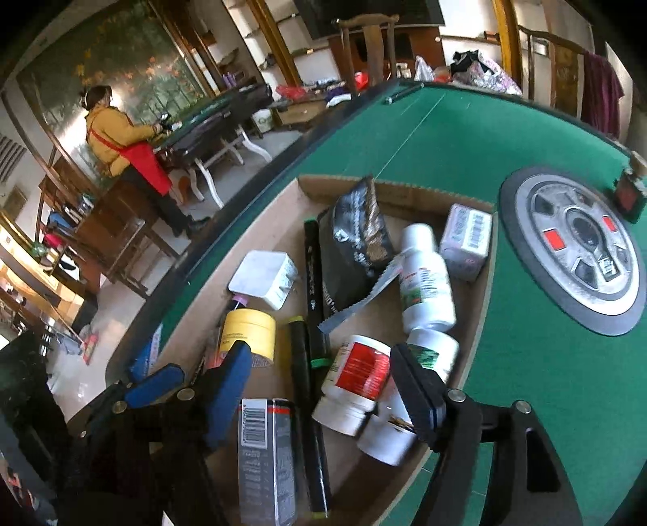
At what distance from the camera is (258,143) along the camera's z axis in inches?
95.86

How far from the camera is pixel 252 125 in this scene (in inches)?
94.27

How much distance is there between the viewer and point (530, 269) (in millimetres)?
152

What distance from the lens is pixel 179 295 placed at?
0.267 meters

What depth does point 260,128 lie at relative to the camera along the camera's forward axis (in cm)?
246.6

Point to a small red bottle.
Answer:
(629, 194)

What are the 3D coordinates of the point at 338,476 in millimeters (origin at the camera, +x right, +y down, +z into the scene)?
(12, 124, 121)

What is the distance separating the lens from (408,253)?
15.6cm

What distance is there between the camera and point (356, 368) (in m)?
0.124

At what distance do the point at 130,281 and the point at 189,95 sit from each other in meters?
2.265

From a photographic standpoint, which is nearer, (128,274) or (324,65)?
(128,274)

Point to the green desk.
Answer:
[525,364]

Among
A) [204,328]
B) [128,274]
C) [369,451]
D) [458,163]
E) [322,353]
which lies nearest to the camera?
[369,451]

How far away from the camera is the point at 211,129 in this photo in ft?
3.986

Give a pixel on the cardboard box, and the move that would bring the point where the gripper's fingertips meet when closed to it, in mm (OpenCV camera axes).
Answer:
(481,278), offset (107, -37, 13)

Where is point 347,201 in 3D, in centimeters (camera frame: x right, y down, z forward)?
(2.1, -6.1, 18.8)

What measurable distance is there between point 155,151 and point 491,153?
1.753 m

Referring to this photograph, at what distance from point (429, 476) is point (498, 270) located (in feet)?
0.527

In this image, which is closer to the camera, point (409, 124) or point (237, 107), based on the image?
point (409, 124)

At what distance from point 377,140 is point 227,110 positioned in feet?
4.673
